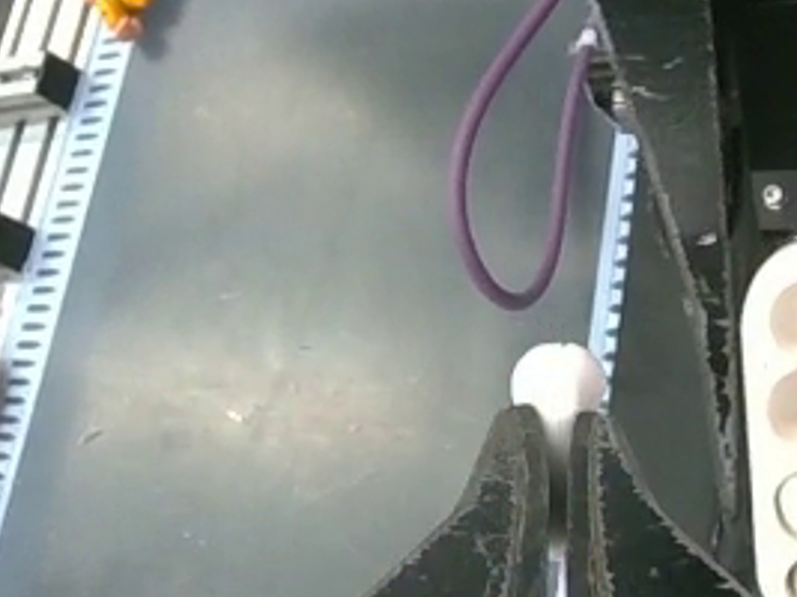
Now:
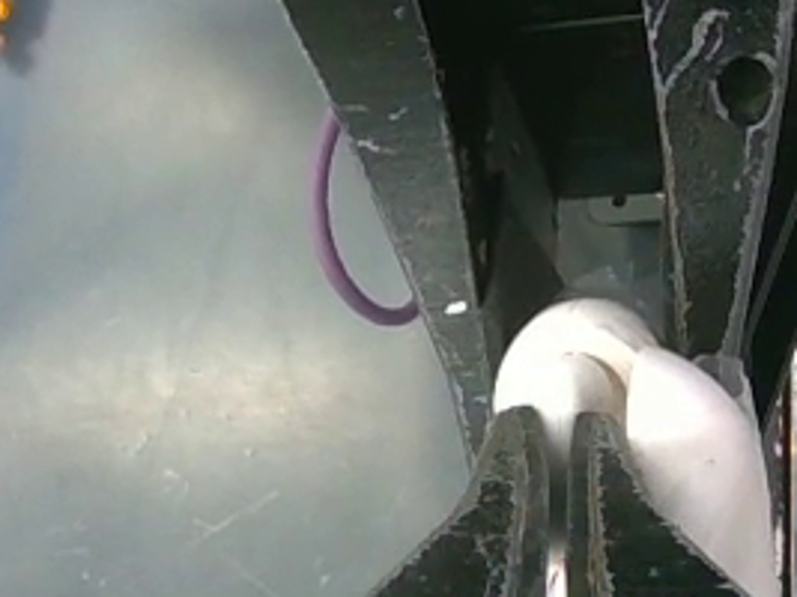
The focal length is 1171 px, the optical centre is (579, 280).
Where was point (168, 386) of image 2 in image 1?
[279, 360]
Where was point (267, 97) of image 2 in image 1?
[391, 93]
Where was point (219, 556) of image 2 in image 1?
[318, 524]
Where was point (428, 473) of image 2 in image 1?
hidden
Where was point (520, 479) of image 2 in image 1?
on the gripper
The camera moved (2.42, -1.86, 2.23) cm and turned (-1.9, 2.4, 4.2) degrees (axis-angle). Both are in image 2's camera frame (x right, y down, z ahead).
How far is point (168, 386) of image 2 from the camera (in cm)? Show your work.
In image 1: (279, 360)
Lens distortion: small
Corrected for the turn = (279, 360) rotated by (1.9, -2.4, -4.2) degrees = (232, 346)
Shift in x = 232 - 168 = 64 px
Pixels from centre = 232 - 579 = -347 px
Depth = (focal length × move right - pixels from centre × move ahead) / shift = (1171 × 2.42 - (-347) × 2.23) / 64 = (2833.82 - (-773.81)) / 64 = 3607.63 / 64 = 56.4 cm
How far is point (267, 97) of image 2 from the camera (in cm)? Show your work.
In image 1: (391, 93)
Lens distortion: small
Corrected for the turn = (391, 93) rotated by (1.9, -2.4, -4.2) degrees = (324, 68)
Shift in x = 324 - 267 = 57 px
Pixels from centre = 324 - 579 = -255 px
Depth = (focal length × move right - pixels from centre × move ahead) / shift = (1171 × 2.42 - (-255) × 2.23) / 57 = (2833.82 - (-568.65)) / 57 = 3402.47 / 57 = 59.7 cm
